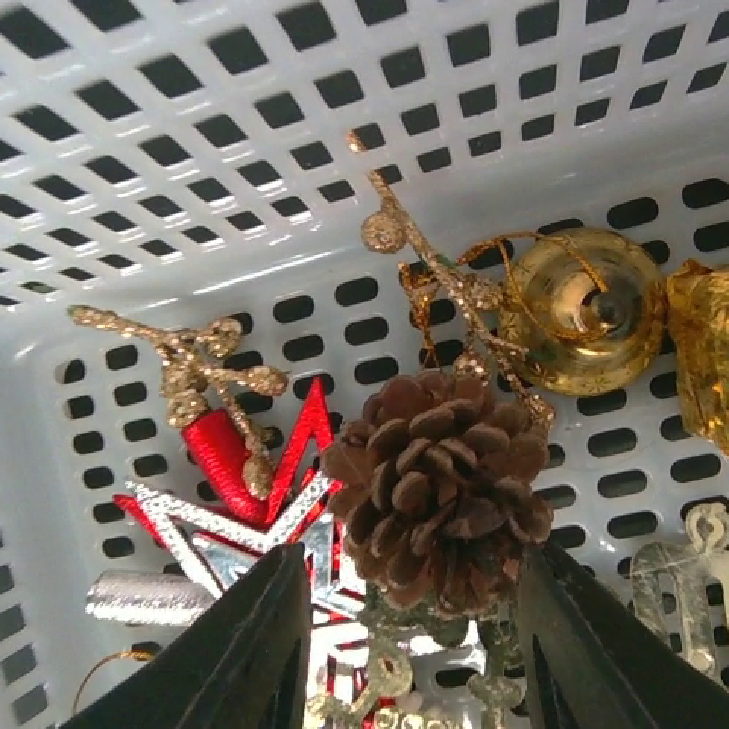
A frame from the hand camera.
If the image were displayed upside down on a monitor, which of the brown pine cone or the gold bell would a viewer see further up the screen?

the brown pine cone

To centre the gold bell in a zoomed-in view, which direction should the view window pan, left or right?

right

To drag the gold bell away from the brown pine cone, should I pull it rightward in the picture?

yes

